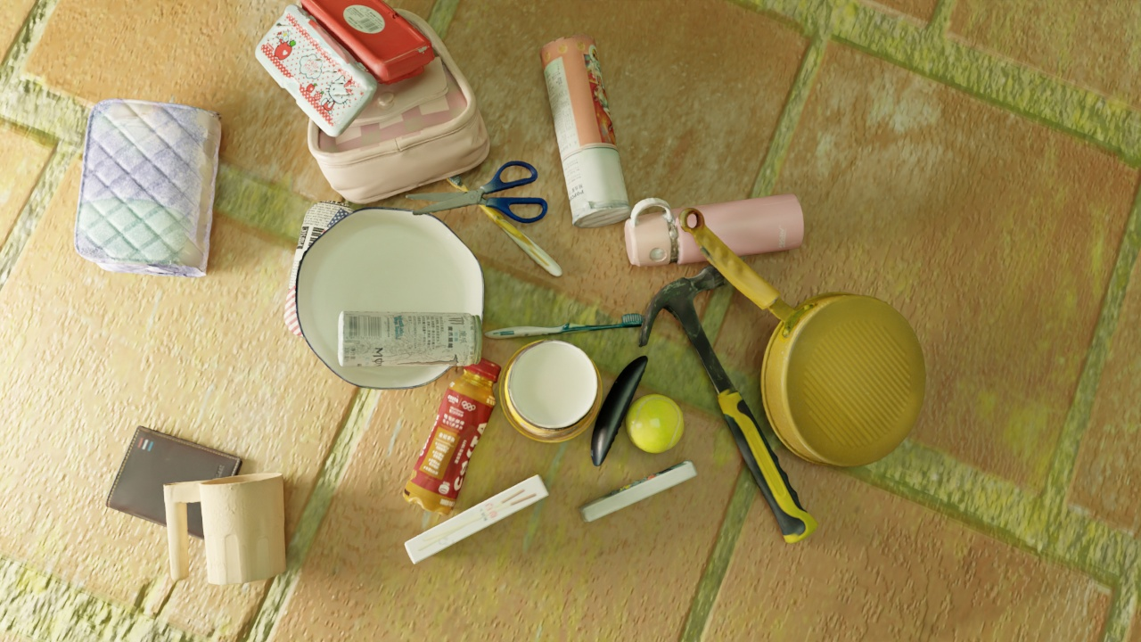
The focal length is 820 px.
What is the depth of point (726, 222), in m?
0.91
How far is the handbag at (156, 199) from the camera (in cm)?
93.1
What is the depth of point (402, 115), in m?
0.91
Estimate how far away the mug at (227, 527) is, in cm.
87.2
